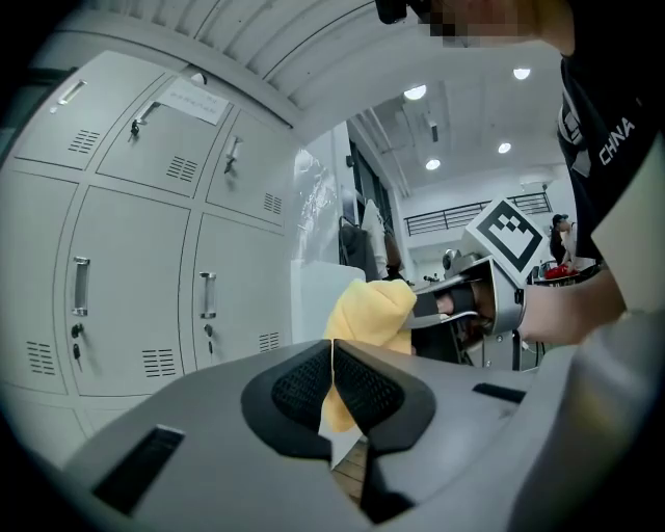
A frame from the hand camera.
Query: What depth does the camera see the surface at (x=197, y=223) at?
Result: Roughly 30.7cm.
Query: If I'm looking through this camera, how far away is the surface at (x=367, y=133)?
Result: Roughly 342.0cm.
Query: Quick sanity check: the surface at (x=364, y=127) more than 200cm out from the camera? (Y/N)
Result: Y.
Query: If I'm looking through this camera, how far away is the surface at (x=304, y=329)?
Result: Roughly 48.6cm.
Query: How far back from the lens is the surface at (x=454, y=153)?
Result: Roughly 357.6cm.
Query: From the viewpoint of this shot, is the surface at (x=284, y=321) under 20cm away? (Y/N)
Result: N.
